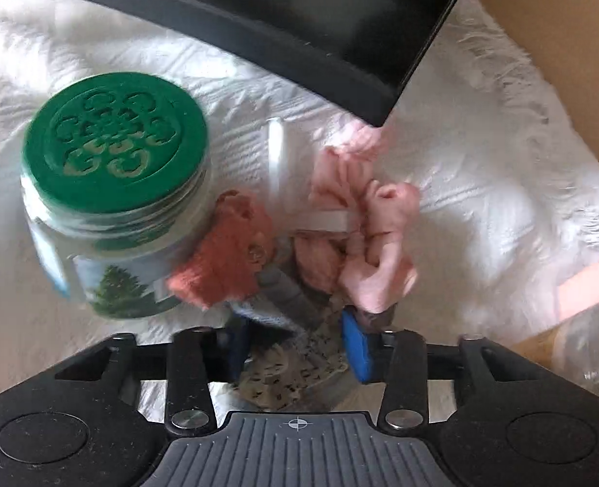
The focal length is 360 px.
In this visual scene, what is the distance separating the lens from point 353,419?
0.206 ft

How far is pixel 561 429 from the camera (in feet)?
0.16

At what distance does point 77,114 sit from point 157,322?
3.74 inches

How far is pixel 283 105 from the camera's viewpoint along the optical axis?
0.581ft

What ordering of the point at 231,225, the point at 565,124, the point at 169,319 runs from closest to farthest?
the point at 231,225 → the point at 169,319 → the point at 565,124

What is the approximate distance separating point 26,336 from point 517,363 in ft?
0.61

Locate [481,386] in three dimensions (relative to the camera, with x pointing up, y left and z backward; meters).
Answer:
(-0.031, -0.039, -0.067)

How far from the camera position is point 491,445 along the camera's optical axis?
51 mm

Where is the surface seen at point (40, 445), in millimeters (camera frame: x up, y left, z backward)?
(-38, 47, -46)

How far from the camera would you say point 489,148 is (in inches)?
7.48

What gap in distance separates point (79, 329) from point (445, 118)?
0.714 feet

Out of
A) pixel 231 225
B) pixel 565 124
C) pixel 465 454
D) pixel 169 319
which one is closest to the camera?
pixel 465 454

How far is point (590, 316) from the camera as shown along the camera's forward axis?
12.2 centimetres

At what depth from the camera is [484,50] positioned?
16.5 cm

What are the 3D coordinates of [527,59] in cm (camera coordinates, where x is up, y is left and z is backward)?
(10.9, -13.9, -16.6)

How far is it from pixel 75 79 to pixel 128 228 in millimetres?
107

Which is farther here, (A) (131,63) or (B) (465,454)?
(A) (131,63)

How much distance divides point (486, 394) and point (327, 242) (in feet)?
0.34

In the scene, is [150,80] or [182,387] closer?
[182,387]

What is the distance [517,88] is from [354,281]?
0.506 ft

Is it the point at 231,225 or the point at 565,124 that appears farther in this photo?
the point at 565,124

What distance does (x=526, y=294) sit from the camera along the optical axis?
0.701 feet

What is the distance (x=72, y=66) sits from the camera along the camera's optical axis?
0.14 metres
